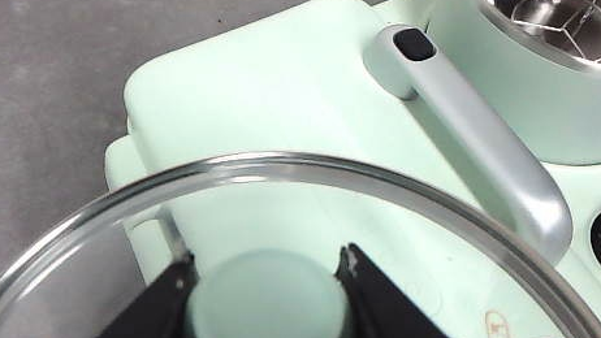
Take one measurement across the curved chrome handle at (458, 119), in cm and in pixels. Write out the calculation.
Actual span ≈ 13.5 cm
Opposite edges: (378, 33), (570, 240)
Apparent span = √((570 - 378)² + (240 - 33)²) = 282 px
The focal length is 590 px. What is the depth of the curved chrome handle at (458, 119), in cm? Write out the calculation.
Distance from the camera = focal length · actual span / apparent span = 590 · 13.5 / 282 = 28.2 cm
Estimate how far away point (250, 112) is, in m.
0.324
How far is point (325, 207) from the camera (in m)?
0.207
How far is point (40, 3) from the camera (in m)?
0.494
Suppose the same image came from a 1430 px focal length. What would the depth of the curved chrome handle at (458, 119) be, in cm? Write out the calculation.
Distance from the camera = focal length · actual span / apparent span = 1430 · 13.5 / 282 = 68.5 cm
